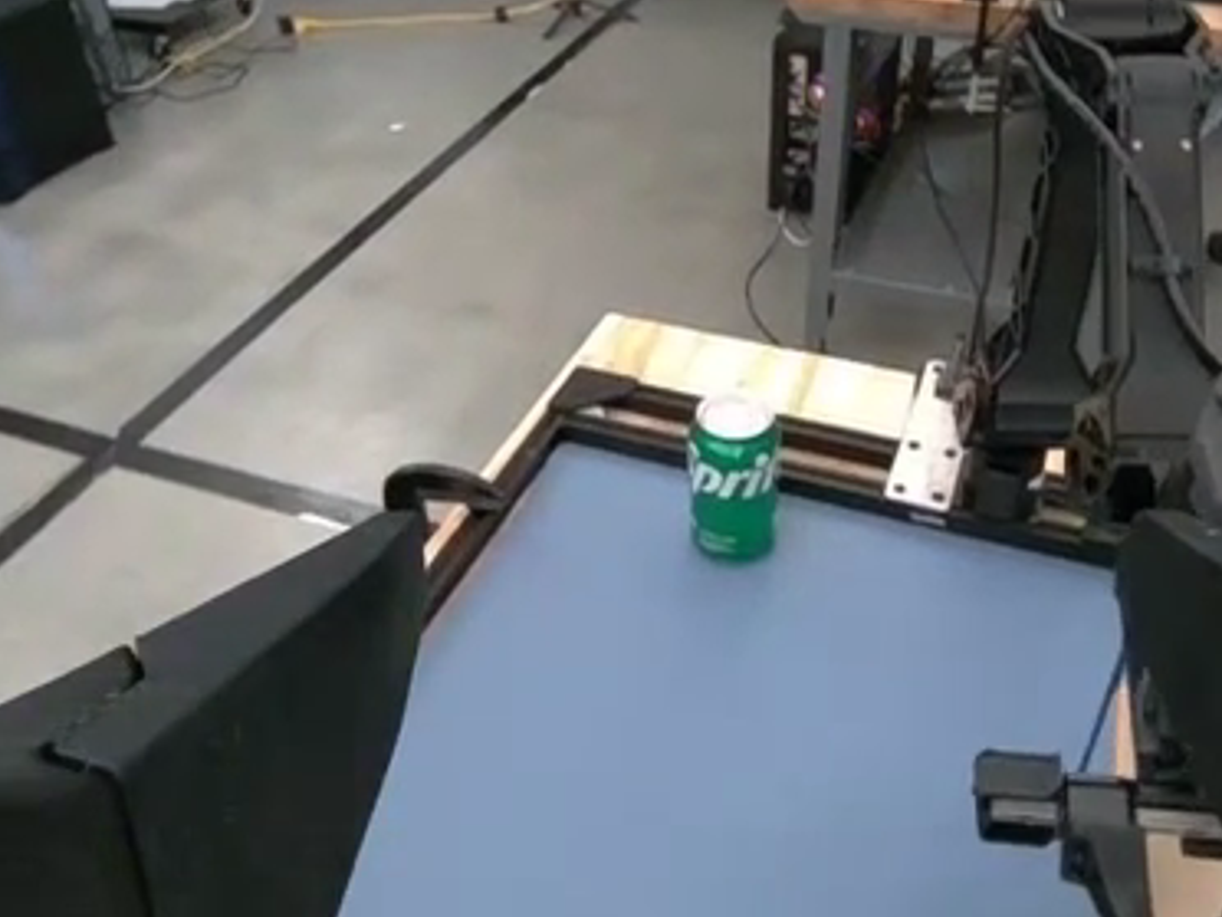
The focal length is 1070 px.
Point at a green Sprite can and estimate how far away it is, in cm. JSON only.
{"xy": [730, 448], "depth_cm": 72.6}
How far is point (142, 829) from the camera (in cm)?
6.1
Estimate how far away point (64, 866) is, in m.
0.05
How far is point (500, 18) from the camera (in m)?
4.23
